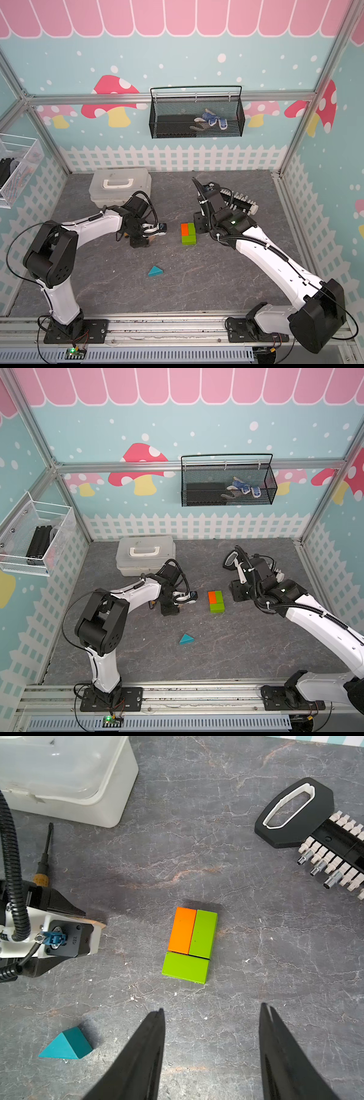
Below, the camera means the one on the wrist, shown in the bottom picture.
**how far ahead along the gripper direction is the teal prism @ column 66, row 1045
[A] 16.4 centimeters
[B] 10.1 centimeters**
B

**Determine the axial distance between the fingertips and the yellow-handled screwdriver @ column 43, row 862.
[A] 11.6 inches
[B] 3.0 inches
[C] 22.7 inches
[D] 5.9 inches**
A

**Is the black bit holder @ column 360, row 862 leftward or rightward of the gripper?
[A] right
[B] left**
A

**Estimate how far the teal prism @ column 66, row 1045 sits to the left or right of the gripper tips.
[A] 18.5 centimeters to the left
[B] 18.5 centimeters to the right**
A

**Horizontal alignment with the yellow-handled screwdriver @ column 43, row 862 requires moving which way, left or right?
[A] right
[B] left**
B

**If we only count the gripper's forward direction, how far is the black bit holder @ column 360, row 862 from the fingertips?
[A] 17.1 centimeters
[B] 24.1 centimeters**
B

